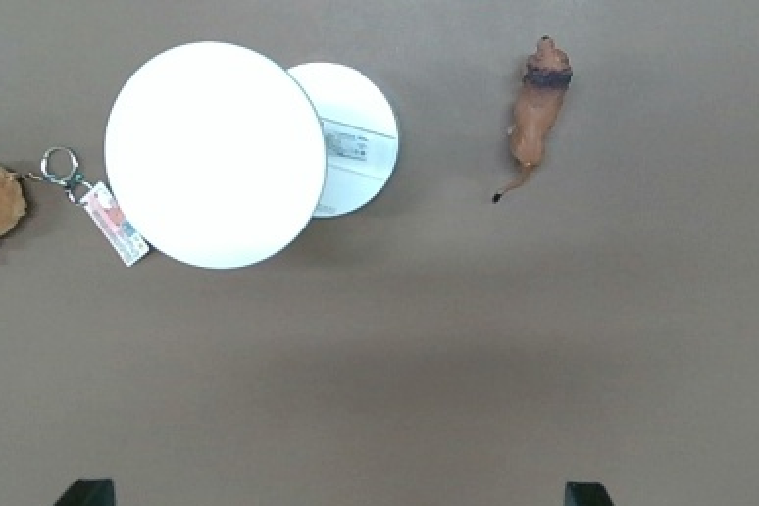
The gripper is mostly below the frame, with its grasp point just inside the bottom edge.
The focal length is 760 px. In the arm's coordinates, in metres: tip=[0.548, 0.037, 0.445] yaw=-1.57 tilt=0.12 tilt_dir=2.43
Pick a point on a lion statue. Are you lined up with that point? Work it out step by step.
Lion statue: pixel (542, 114)
Going straight down, the gripper lands at: (421, 190)
Gap right in the picture ≈ 0.089 m
Gap up in the picture ≈ 0.062 m
Picture right, in the arm's axes = (cos(yaw), sin(yaw)) = (cos(-1.57), sin(-1.57)) = (0.001, -1.000)
Picture up, in the arm's axes = (-sin(yaw), cos(yaw)) = (1.000, 0.001)
Move = gap right · picture right + gap up · picture up = 0.089 · (0.001, -1.000) + 0.062 · (1.000, 0.001) = (0.062, -0.089) m
Goal = tip + move = (0.548, 0.037) + (0.062, -0.089) = (0.610, -0.052) m
Length of the move = √(0.062² + (-0.089)²) = 0.108 m
Lined up (within 0.02 m)? 0.108 ≥ 0.02, so no
